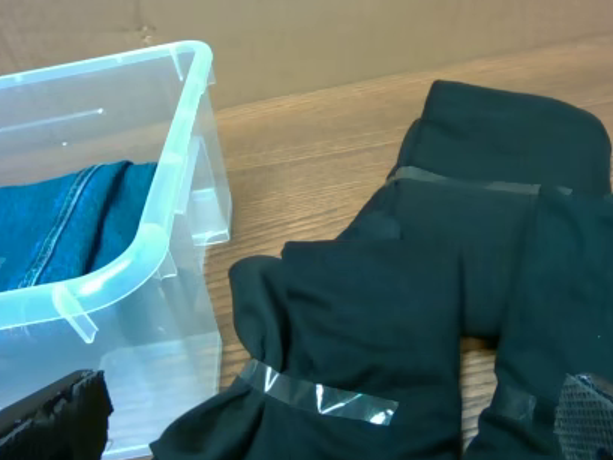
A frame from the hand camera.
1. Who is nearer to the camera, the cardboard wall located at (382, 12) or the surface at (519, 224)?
The surface at (519, 224)
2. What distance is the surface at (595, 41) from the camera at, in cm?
About 59.0 cm
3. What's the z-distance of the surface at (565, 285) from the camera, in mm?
About 232 mm
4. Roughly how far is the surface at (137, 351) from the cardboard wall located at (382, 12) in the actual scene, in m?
About 0.501 m
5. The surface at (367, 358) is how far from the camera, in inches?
About 9.4 in
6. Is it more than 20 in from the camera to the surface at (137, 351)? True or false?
False
